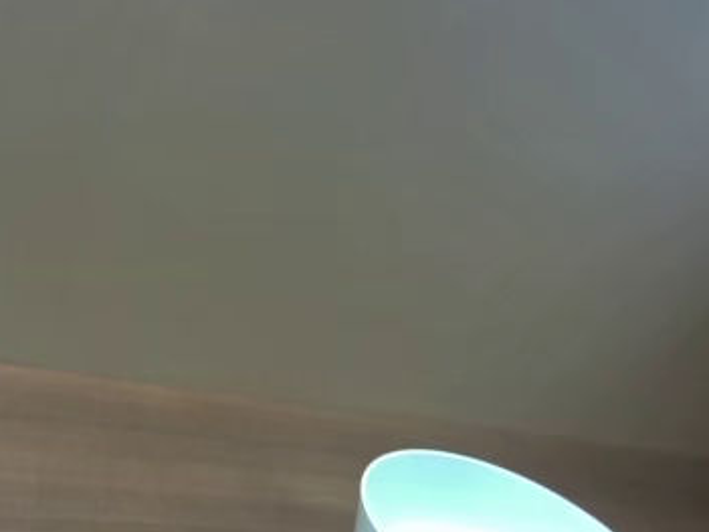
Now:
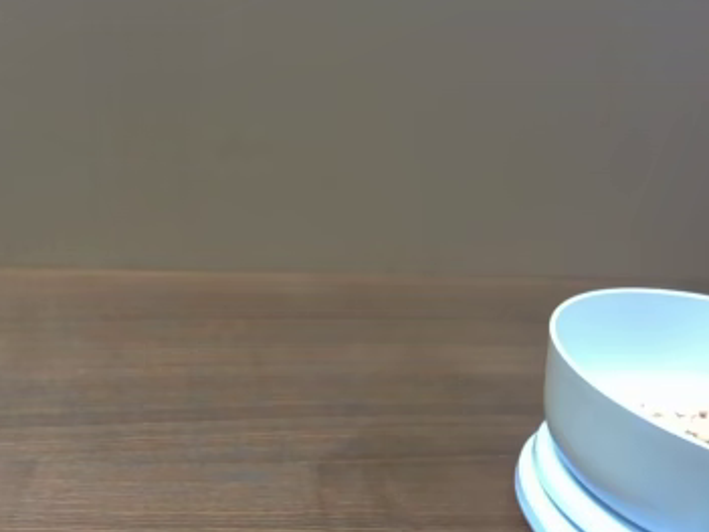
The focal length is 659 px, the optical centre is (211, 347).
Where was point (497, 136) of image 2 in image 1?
[345, 289]
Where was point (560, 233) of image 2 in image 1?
[390, 378]
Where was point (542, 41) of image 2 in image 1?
[387, 218]
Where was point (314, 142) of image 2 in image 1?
[187, 270]
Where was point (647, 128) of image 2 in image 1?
[463, 301]
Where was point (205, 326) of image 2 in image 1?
[62, 431]
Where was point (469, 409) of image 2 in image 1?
out of view
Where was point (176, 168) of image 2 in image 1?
[55, 274]
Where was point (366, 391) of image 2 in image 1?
[206, 513]
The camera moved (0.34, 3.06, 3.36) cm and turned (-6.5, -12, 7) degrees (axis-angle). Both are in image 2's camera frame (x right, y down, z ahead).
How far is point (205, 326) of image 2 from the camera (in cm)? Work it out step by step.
In image 1: (62, 431)
Lens distortion: small
Without the rotation = (62, 431) rotated by (6.5, 12, -7) degrees = (209, 363)
Shift in y = 363 - 326 = 37 px
Pixels from centre = 363 - 347 = 16 px
Depth = (focal length * move down - pixels from centre * move ahead) / shift = (659 * 3.06 - 16 * 3.36) / 37 = (2016.54 - 53.76) / 37 = 1962.78 / 37 = 53.0 cm
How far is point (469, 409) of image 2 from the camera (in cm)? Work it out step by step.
In image 1: out of view, so can't triangulate
Estimated depth ≈ 43.6 cm
